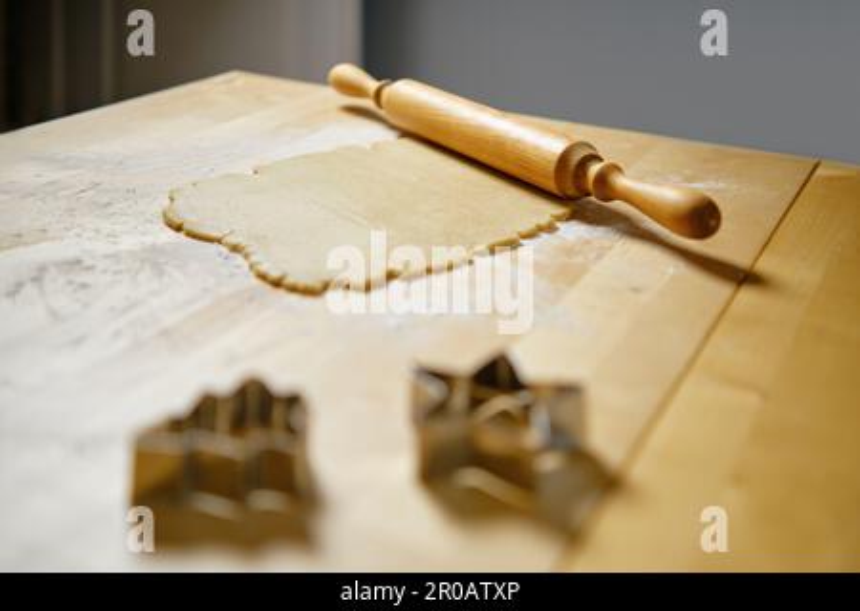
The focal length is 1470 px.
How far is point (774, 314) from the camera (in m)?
1.096
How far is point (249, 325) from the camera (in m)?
1.064
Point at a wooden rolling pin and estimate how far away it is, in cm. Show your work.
Pixel: (524, 151)
Endpoints: (329, 75), (719, 224)
Size in the image = √((719 − 329)² + (224 − 75)²) = 417 px
Real size ≈ 37.1 cm
Depth = focal length × real size / size in the image = 1470 × 37.1 / 417 = 130.8 cm
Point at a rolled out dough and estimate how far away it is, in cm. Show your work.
Pixel: (356, 207)
Endpoints: (165, 218), (566, 203)
Size in the image = √((566 − 165)² + (218 − 203)²) = 401 px
Real size ≈ 34.5 cm
Depth = focal length × real size / size in the image = 1470 × 34.5 / 401 = 126.5 cm
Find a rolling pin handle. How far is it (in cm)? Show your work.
Pixel: (656, 201)
Endpoints: (585, 172), (719, 226)
Size in the image = √((719 − 585)² + (226 − 172)²) = 144 px
Real size ≈ 11.5 cm
Depth = focal length × real size / size in the image = 1470 × 11.5 / 144 = 117.4 cm
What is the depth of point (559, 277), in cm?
114.6
